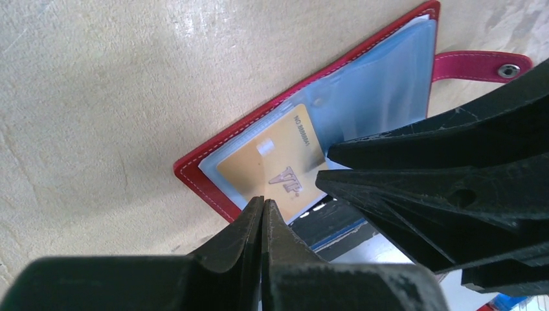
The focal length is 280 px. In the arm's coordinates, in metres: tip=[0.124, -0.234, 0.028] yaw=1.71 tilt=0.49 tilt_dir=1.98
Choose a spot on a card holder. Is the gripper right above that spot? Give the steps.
Card holder: at (206, 188)
Going straight down, the gripper lands at: (251, 183)
Gap right in the picture ≈ -0.024 m
Gap up in the picture ≈ 0.005 m
Picture right, in the arm's axes = (cos(yaw), sin(yaw)) = (cos(1.71), sin(1.71)) = (-0.139, 0.990)
Picture up, in the arm's axes = (-sin(yaw), cos(yaw)) = (-0.990, -0.139)
Move = gap right * picture right + gap up * picture up = -0.024 * (-0.139, 0.990) + 0.005 * (-0.990, -0.139) = (-0.002, -0.024) m
Goal = tip + move = (0.124, -0.234) + (-0.002, -0.024) = (0.122, -0.258) m
Length of the move = sqrt((-0.002)^2 + (-0.024)^2) = 0.024 m
Lined up (within 0.02 m)? 0.024 >= 0.02, so no
